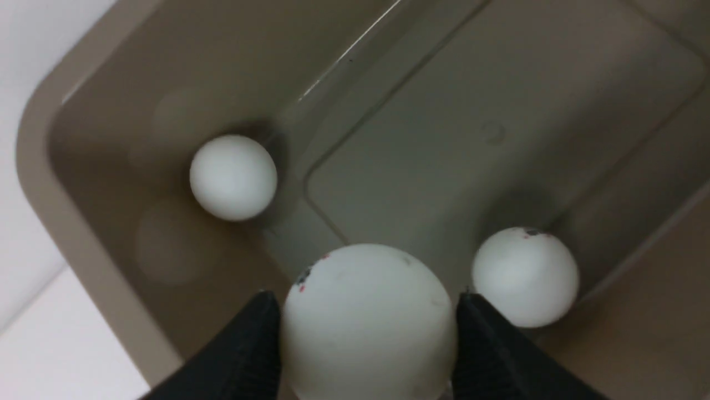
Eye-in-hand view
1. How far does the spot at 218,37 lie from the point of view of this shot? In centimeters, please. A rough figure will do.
21
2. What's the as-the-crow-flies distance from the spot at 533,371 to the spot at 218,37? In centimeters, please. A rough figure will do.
18
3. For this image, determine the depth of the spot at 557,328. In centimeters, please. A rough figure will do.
21
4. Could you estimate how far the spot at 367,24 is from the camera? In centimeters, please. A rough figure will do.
26
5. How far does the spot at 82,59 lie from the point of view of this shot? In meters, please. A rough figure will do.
0.18
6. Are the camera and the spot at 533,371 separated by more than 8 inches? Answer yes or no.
no
